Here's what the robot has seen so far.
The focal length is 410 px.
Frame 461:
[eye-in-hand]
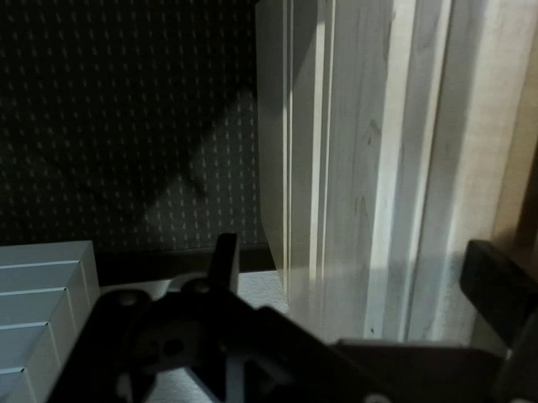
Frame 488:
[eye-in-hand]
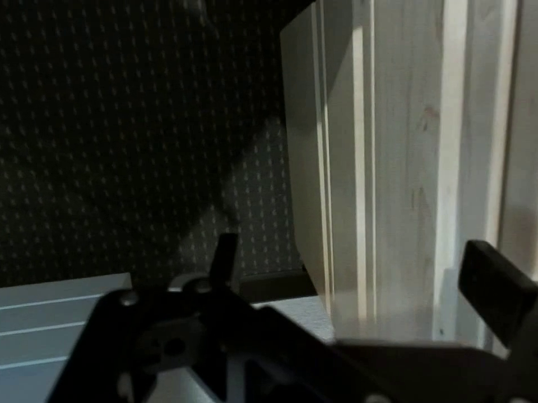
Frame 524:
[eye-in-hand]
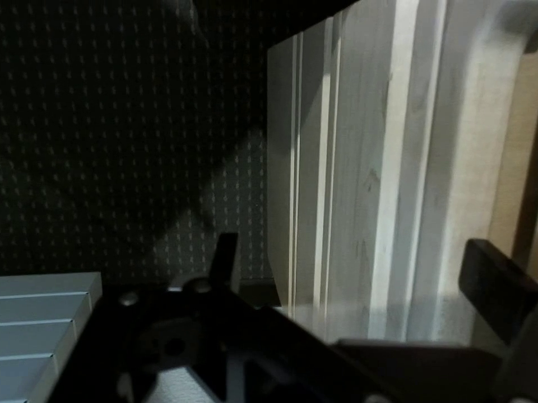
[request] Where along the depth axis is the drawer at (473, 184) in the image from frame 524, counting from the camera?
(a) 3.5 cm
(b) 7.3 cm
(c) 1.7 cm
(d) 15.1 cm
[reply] (d)
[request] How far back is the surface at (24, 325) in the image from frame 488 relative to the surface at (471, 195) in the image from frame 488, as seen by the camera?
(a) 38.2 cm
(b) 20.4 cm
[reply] (a)
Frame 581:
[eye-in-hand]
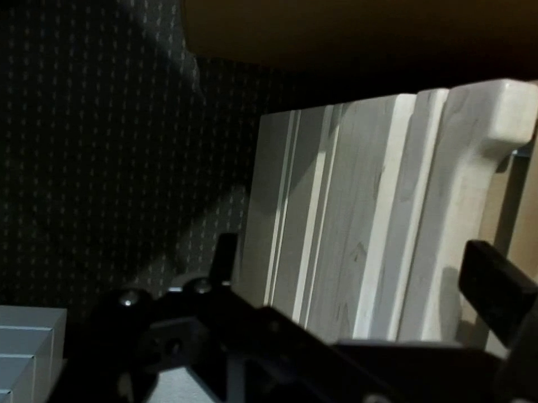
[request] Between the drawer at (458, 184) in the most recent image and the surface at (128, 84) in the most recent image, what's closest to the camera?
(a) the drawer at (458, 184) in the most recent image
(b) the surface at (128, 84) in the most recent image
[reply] (a)
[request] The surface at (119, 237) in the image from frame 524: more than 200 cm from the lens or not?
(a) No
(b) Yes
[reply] (a)
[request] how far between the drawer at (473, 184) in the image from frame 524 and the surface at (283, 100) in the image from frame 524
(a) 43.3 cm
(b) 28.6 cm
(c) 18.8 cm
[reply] (a)
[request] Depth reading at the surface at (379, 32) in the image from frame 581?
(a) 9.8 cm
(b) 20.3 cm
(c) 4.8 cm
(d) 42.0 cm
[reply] (d)
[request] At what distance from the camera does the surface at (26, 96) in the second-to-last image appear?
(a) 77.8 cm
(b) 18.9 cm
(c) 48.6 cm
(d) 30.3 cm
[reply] (a)
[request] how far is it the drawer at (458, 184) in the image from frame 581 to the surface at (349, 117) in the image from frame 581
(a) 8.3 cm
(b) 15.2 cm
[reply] (b)
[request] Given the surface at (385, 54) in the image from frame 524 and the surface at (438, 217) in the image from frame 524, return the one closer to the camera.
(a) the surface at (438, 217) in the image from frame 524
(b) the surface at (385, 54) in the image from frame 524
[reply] (a)
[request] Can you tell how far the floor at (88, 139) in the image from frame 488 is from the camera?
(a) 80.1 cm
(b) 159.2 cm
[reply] (a)
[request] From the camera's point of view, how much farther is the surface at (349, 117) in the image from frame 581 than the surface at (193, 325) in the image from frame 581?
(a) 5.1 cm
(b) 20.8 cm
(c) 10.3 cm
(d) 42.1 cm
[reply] (b)
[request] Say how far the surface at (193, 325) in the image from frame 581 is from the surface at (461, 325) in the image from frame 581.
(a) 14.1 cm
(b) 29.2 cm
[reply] (a)
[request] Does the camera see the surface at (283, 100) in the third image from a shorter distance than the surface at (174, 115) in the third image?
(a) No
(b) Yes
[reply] (b)
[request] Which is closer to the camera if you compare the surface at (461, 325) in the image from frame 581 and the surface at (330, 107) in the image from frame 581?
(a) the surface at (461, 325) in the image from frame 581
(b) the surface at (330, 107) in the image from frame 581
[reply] (a)
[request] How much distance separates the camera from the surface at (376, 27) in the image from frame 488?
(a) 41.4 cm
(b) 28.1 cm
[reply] (b)
